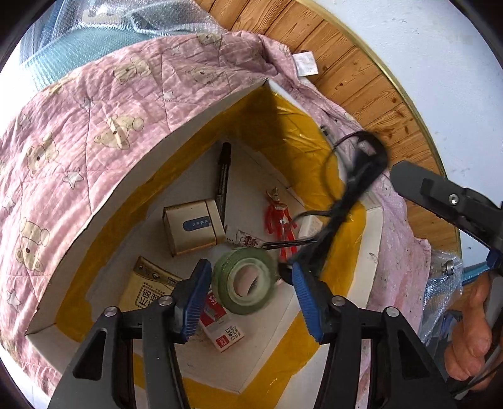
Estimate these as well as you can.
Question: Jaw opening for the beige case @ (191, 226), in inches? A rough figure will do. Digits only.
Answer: 2

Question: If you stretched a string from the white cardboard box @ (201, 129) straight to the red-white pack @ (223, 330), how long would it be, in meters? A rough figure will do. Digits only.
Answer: 0.21

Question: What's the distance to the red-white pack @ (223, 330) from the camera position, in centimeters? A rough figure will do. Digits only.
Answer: 18

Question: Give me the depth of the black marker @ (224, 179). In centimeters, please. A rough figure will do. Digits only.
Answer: 24

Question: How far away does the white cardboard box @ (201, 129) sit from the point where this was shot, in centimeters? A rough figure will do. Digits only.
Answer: 15

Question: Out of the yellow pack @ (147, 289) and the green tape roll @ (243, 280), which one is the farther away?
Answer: yellow pack

